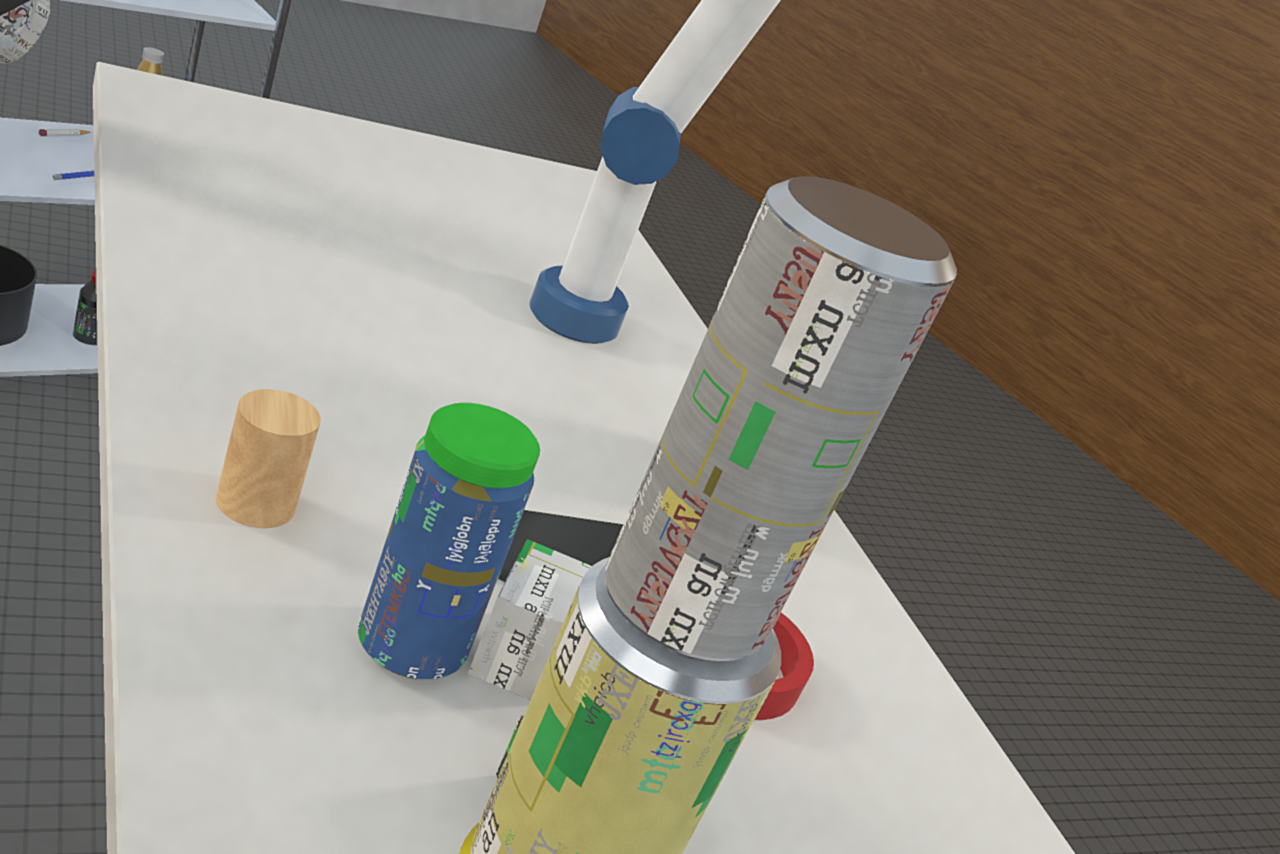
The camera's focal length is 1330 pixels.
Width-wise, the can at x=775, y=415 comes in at 5.1 cm.
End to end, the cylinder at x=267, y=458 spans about 8.3 cm.
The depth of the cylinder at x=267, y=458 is 76.5 cm.
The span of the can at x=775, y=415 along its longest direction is 13.9 cm.
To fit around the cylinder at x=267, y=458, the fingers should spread 4.7 cm.
